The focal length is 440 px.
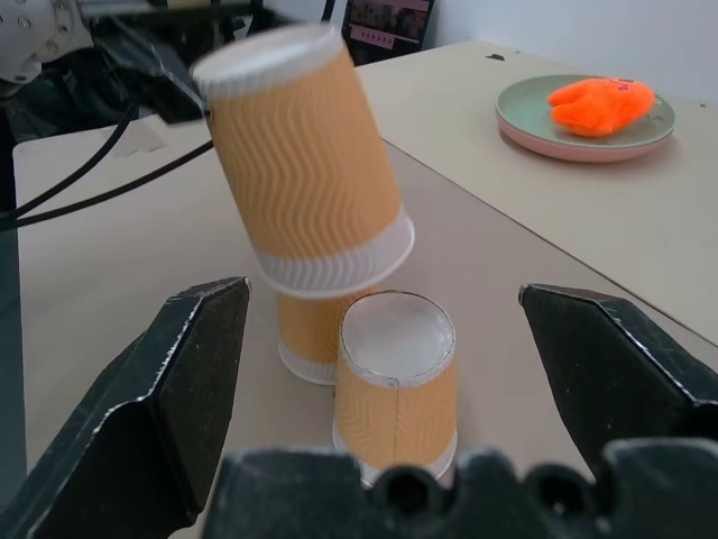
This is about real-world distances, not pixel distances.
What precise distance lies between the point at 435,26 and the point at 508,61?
0.268 metres

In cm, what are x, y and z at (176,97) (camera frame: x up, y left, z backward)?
(5.6, 5.9, -14.7)

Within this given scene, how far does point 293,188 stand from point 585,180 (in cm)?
39.1

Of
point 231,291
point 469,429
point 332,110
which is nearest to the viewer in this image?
point 231,291

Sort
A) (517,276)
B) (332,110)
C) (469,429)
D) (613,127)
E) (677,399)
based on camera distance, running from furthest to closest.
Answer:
(613,127)
(517,276)
(469,429)
(332,110)
(677,399)

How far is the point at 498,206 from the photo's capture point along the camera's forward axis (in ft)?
1.375

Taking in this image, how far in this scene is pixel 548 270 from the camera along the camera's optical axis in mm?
348

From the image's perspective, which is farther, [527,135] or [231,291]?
[527,135]

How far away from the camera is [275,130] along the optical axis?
14.3 centimetres

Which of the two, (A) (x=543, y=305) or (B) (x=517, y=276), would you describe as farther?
(B) (x=517, y=276)

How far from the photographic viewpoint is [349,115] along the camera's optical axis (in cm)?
15.5

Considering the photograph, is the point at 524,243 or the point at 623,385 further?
the point at 524,243

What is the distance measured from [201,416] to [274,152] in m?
0.099

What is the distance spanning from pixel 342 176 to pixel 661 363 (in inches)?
4.78

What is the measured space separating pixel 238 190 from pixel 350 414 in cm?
11.3

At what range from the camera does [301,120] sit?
14.3cm

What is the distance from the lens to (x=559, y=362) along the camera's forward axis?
0.087 metres

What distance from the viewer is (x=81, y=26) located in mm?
259

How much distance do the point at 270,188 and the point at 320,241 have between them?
1.30 inches

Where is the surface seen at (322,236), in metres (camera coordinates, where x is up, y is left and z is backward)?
(0.012, 0.012, -0.178)

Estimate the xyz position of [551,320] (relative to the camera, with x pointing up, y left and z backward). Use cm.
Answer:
(-1.1, -4.0, -9.0)

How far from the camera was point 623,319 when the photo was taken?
2.78 inches

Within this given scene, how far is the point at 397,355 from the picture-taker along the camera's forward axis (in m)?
0.188
